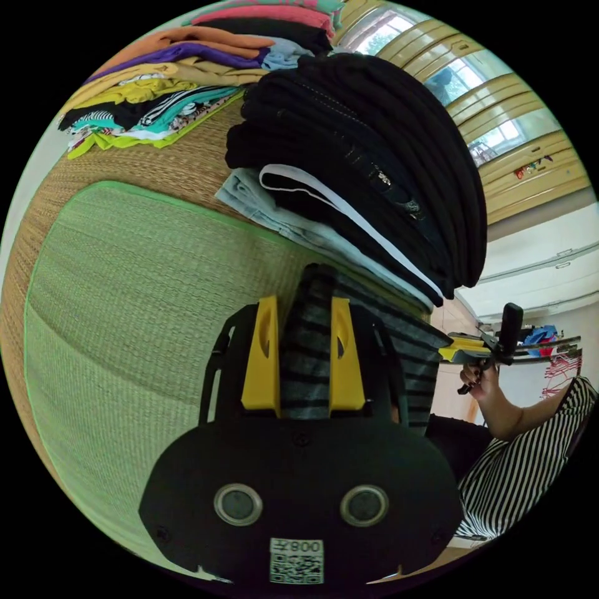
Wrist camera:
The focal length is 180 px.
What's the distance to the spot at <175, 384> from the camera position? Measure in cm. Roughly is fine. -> Roughly 14 centimetres from the viewpoint.
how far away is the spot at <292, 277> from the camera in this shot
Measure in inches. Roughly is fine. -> It's roughly 8 inches from the lens.
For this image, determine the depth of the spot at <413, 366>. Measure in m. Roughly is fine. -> I'd estimate 0.23 metres.
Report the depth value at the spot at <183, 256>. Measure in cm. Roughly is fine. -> 15 centimetres, roughly.
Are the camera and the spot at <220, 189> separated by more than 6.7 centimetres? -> yes
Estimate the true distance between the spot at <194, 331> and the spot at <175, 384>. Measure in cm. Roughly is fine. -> Around 6 centimetres, point to point.
